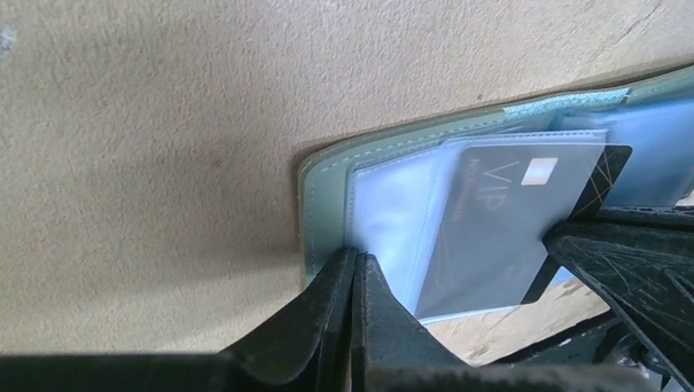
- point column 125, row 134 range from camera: 0.10 m
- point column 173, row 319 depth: 0.14 m
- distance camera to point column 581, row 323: 0.32 m
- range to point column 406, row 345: 0.08 m
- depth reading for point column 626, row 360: 0.37 m
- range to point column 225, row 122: 0.10 m
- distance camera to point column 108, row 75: 0.09 m
